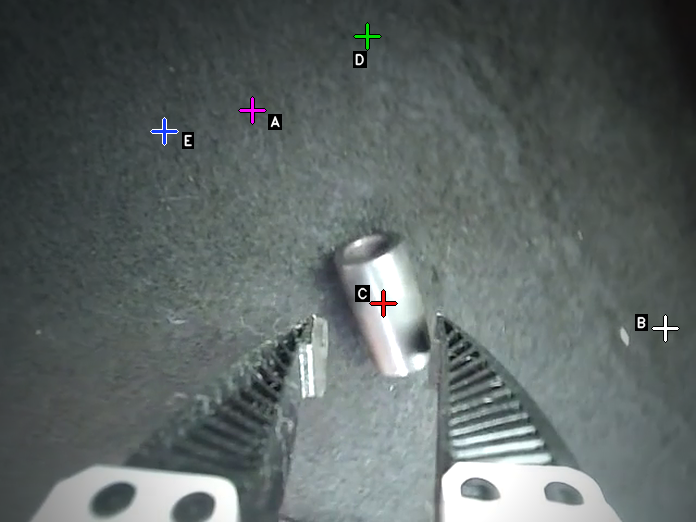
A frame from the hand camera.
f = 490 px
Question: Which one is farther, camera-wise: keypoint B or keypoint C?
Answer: keypoint B

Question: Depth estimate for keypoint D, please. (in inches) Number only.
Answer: 4.4

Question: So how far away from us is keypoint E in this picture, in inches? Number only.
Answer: 4.7

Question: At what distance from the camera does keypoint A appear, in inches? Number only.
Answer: 4.7

